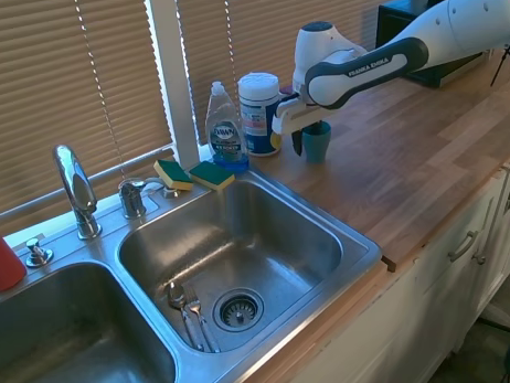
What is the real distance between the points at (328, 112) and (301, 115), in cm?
9.1
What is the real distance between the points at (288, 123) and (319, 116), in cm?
10.0
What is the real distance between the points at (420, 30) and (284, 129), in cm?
39.4
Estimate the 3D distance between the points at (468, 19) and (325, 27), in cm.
30.4
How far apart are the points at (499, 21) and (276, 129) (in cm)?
52.3
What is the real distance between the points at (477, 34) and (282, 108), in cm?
44.4
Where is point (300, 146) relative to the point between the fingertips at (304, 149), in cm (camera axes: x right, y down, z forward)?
-0.9, -1.0, -3.7
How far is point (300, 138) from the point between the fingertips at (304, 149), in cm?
6.2
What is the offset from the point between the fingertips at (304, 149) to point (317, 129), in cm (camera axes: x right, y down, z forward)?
3.3, -5.2, -2.6
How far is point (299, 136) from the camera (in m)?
1.098
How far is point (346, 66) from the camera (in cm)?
84.1
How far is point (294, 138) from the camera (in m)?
1.112
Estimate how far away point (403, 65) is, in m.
0.794
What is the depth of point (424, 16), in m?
0.796
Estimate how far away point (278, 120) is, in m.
1.022
